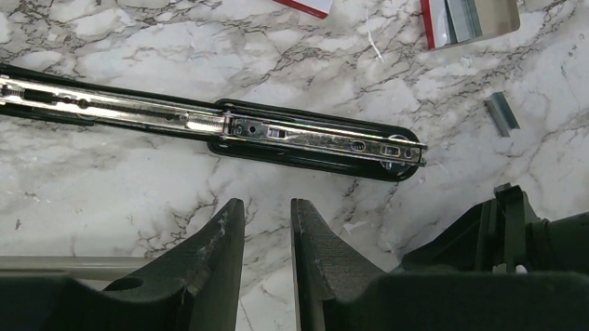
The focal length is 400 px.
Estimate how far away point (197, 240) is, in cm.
10.1
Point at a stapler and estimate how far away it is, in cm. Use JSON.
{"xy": [198, 120], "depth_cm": 24.1}
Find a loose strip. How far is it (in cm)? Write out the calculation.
Position in the image: (501, 111)
Endpoints: (491, 94), (509, 131)
Span in the image = √((509 − 491)² + (131 − 94)²) = 41 px
Real span ≈ 3.5 cm
Depth = focal length × real span ÷ span in the image = 400 × 3.5 ÷ 41 = 34.1 cm
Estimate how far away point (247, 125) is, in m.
0.25
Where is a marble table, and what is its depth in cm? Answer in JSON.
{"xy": [77, 208], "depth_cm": 25.1}
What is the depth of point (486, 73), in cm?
32.3
